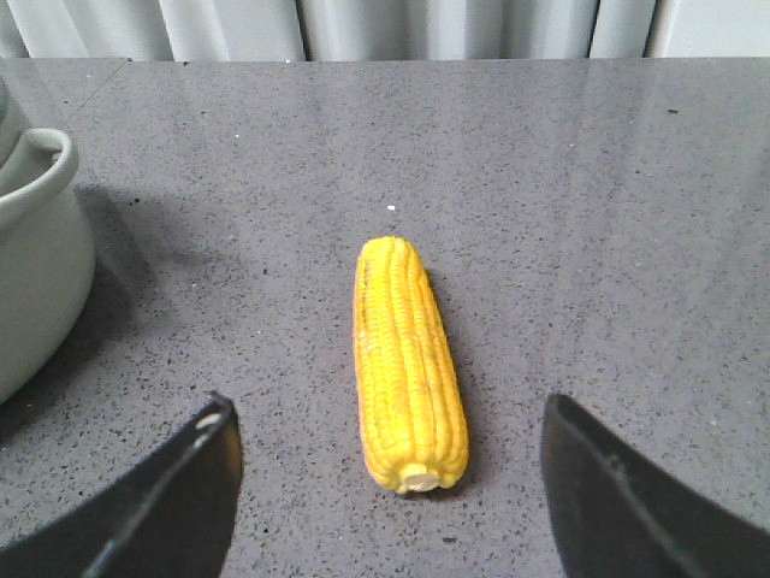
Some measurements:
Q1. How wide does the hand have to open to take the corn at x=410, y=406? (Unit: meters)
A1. Just about 0.048 meters.

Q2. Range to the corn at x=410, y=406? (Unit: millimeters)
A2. Roughly 266 millimeters.

